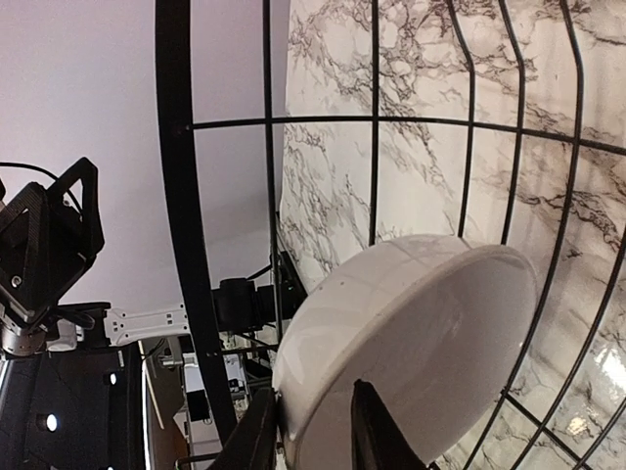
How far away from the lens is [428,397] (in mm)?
128

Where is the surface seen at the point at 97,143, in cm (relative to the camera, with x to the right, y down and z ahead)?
(-37.1, -15.9, 51.0)

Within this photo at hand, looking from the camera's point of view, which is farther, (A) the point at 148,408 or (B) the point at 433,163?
(A) the point at 148,408

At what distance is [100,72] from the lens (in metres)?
0.450

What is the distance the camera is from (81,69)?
1.422 feet

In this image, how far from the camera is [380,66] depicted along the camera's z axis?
0.786 ft

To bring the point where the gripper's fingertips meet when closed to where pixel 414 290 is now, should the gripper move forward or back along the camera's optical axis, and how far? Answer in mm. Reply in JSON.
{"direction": "back", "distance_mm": 18}

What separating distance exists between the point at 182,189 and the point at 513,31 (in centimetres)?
17.2

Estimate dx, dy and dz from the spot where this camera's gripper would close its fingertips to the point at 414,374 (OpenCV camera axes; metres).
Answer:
(0.043, 0.007, 0.032)

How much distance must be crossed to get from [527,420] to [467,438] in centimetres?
6.2

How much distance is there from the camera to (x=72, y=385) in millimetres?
3440

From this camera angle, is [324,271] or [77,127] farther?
[77,127]

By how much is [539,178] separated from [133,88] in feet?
1.900

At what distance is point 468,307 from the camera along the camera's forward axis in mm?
116

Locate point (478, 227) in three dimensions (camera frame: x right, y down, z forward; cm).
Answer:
(9.6, -0.3, 17.0)

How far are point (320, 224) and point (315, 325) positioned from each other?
33.6 centimetres

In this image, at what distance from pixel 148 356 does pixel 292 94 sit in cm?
85.8

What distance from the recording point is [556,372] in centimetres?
12.0

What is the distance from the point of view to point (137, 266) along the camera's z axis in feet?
2.198

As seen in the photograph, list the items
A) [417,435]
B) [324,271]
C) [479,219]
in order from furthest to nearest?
1. [324,271]
2. [479,219]
3. [417,435]

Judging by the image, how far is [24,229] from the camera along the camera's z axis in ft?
0.558

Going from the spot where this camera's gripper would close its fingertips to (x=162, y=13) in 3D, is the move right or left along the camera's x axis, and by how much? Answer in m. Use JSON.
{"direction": "left", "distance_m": 0.061}

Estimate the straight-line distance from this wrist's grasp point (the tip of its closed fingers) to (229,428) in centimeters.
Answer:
13.3

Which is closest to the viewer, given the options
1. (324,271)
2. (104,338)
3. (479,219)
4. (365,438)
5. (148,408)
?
(365,438)

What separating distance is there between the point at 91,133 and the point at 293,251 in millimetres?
421

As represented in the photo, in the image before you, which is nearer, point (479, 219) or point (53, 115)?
point (479, 219)

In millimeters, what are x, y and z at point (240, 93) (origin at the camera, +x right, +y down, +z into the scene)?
(-115, -245, 555)
